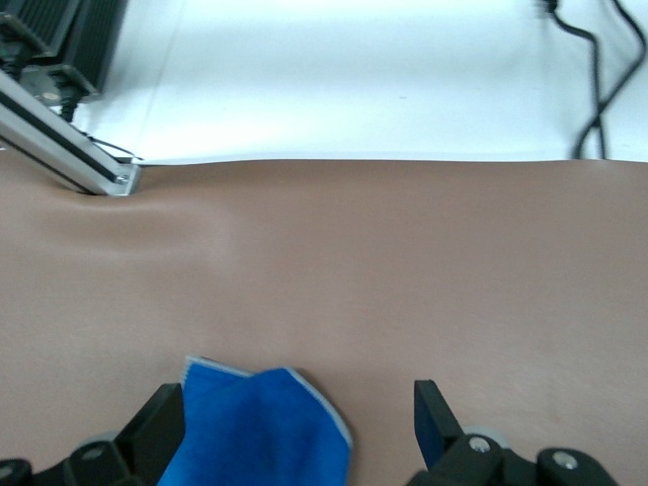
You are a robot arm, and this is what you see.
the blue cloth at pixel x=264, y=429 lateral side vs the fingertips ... left
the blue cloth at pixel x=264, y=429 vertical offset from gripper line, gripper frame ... 8.8 cm down
